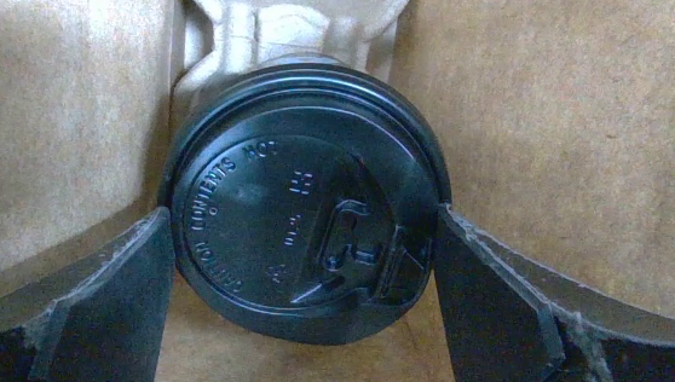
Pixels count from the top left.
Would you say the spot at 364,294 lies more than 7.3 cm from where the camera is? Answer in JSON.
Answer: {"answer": true}
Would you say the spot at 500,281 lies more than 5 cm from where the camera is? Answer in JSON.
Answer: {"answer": true}
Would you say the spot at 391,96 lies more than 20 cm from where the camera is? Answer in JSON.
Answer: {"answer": false}
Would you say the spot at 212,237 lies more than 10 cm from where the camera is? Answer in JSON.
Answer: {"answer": true}
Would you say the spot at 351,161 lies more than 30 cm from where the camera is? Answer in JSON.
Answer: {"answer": false}
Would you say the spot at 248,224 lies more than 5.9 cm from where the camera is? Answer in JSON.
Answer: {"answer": true}
